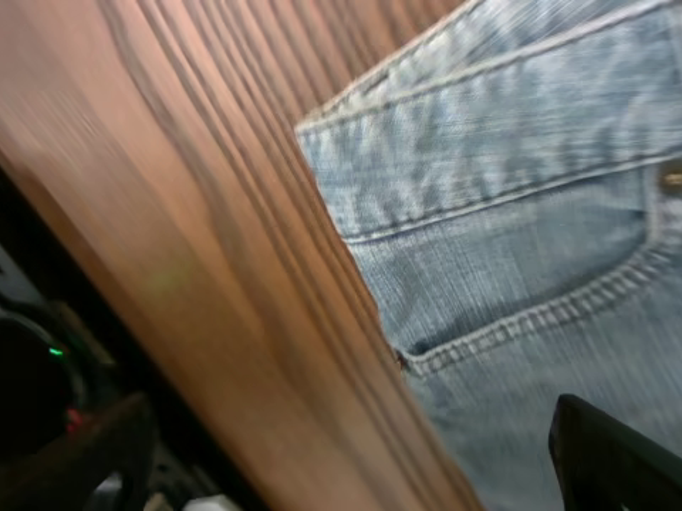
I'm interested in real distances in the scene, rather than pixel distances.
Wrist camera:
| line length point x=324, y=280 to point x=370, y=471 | 0.114 metres |
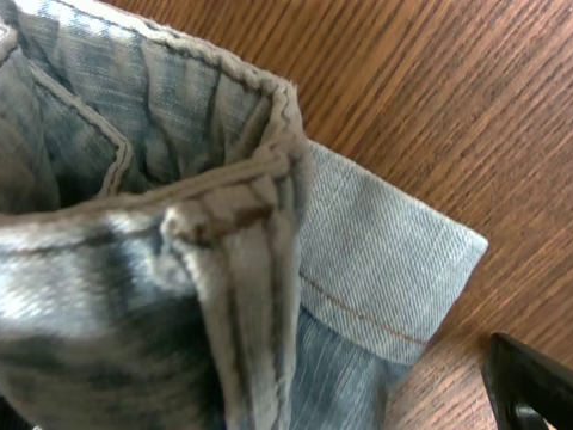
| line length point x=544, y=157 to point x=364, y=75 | 0.046 metres |
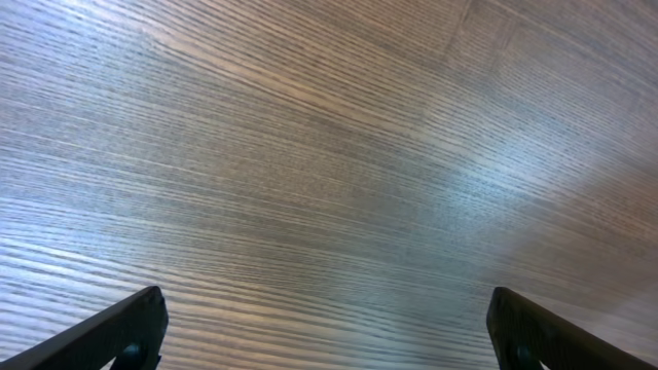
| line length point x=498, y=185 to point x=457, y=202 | 0.035 metres |
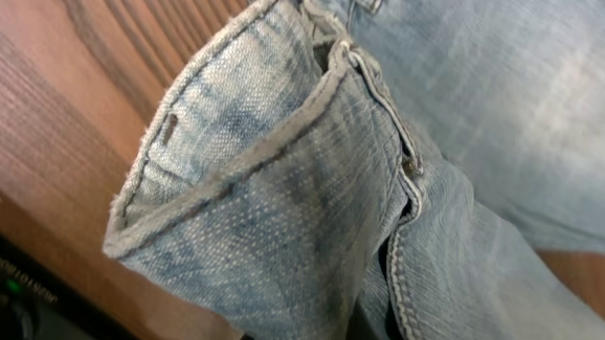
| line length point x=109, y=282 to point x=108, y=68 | 0.139 metres |
